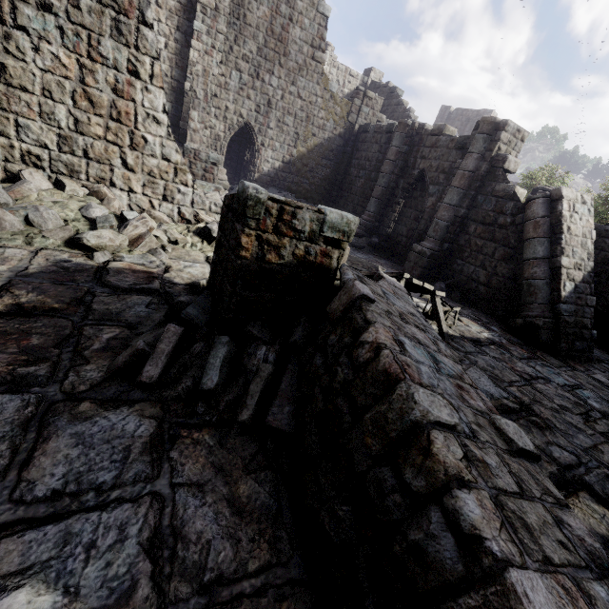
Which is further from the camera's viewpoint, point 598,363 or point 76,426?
point 598,363

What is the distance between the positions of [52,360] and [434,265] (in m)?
12.2

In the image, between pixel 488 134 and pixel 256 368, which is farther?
pixel 488 134

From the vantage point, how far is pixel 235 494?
7.90 ft

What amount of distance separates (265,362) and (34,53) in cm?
761

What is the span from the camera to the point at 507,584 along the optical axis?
1.19m

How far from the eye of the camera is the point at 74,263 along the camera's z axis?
505cm

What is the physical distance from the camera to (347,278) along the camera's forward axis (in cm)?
321

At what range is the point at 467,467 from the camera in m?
1.67

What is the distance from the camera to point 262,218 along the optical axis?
315 centimetres

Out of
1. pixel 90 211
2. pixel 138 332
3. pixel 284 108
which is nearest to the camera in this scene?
pixel 138 332

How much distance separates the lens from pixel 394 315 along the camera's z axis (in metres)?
3.06

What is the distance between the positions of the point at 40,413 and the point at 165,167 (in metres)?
6.61

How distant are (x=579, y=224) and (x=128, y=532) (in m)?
11.9

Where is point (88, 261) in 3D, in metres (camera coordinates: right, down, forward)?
(-3.73, -0.75, 5.27)

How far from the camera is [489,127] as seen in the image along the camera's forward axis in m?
10.5

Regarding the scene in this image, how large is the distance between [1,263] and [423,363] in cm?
578

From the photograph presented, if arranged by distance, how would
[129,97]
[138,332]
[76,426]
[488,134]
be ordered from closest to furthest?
[76,426] → [138,332] → [129,97] → [488,134]

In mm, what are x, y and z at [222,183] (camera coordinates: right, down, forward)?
(-3288, -4847, 12164)

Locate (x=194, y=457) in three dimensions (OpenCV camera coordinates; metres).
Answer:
(-0.93, 1.29, 2.58)

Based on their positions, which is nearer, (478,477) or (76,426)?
(478,477)

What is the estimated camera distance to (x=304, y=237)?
3.43 meters

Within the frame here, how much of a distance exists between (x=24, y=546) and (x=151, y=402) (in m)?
1.27
